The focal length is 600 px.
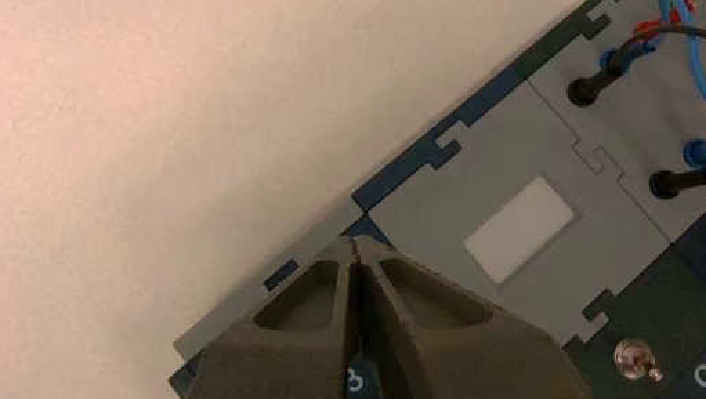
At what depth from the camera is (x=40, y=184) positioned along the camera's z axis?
0.336m

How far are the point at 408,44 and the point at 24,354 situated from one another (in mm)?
286

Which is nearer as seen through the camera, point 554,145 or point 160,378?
point 554,145

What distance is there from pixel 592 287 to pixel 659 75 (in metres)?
0.107

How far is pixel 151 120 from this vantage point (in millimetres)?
347

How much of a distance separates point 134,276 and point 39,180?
0.080 metres

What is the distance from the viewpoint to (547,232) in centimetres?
27.6

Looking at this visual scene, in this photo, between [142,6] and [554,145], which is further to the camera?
[142,6]

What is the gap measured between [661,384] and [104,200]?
29.6cm

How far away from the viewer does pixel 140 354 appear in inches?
13.09

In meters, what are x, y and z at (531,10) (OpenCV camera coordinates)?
(0.113, -0.121, 0.379)

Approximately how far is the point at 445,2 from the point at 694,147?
167 millimetres

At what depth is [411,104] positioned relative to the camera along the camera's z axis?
0.365 metres

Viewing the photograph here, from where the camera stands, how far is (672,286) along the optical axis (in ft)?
0.916

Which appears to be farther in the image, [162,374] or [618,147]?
[162,374]

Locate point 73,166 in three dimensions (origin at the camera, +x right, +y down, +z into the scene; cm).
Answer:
(-16.4, -1.9, 33.9)

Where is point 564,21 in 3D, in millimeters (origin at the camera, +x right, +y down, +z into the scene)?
(101, -86, 288)

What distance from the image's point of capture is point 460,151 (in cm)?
27.5

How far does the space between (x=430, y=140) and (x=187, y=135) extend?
0.153 metres

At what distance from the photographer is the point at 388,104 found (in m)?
0.364

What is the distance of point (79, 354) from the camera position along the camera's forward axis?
329 millimetres
